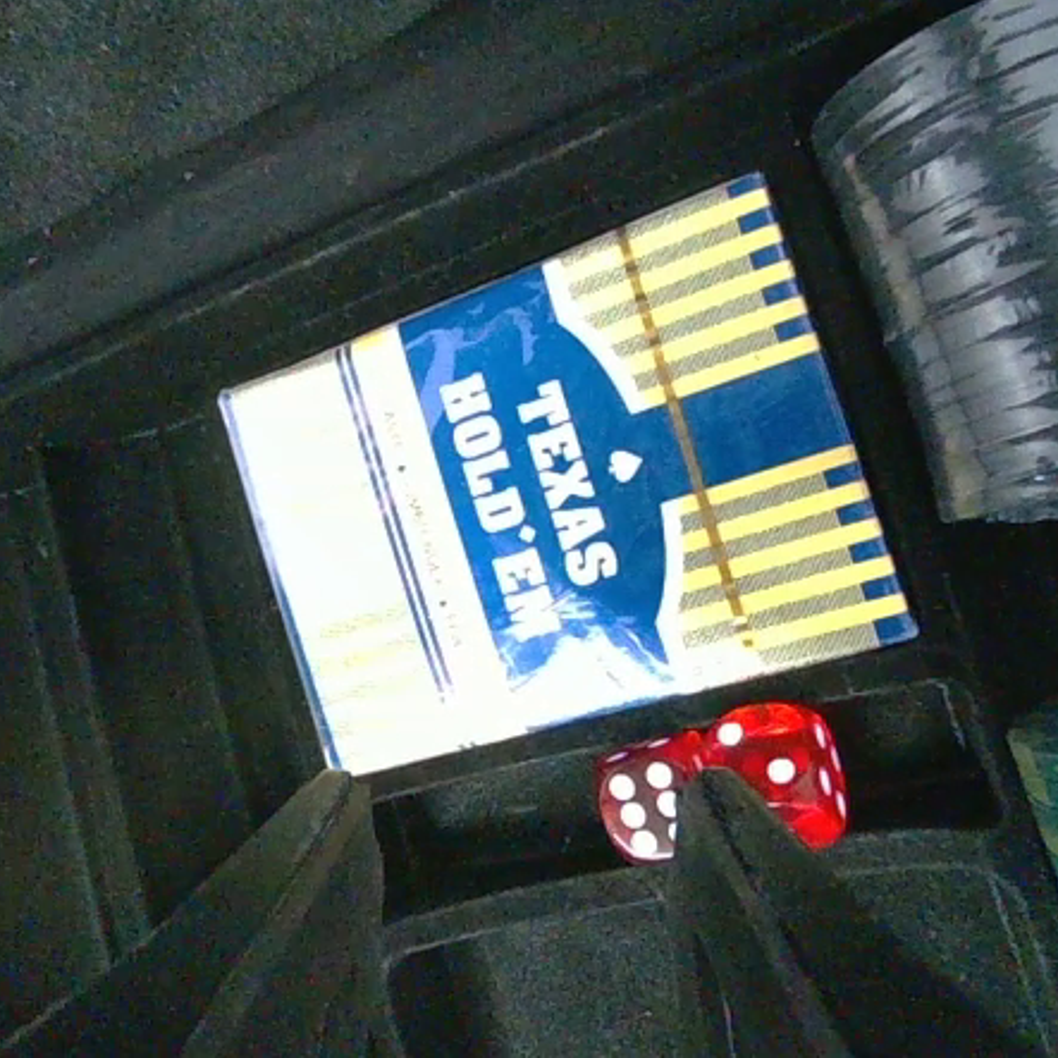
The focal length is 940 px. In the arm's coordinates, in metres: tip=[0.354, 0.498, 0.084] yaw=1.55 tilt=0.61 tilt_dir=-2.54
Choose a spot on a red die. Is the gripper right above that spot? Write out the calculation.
Red die: pixel (641, 777)
Spot straight below the gripper: (640, 724)
Error right in the picture: about 0.000 m
Error up in the picture: about -0.007 m
Picture right, in the arm's axes = (cos(yaw), sin(yaw)) = (cos(1.55), sin(1.55)) = (0.021, 1.000)
Picture up, in the arm's axes = (-sin(yaw), cos(yaw)) = (-1.000, 0.021)
Move = error right * picture right + error up * picture up = 0.000 * (0.021, 1.000) + (-0.007) * (-1.000, 0.021) = (0.007, 0.000) m
Target = tip + move = (0.354, 0.498) + (0.007, 0.000) = (0.361, 0.498) m
Length of the move = sqrt(0.007^2 + 0.000^2) = 0.007 m
Lined up (within 0.02 m)? 0.007 < 0.02, so yes
